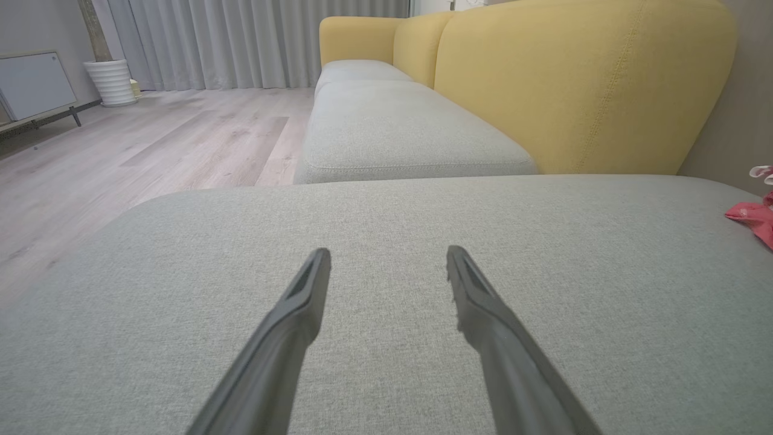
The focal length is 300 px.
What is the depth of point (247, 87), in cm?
335.1
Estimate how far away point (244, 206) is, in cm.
39.0
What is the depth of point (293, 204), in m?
0.39
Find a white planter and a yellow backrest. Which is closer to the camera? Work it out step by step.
White planter: at (109, 73), depth: about 239.7 cm
Yellow backrest: at (592, 76), depth: about 57.4 cm
Depths: 57.4 < 239.7
Closer to the camera: yellow backrest
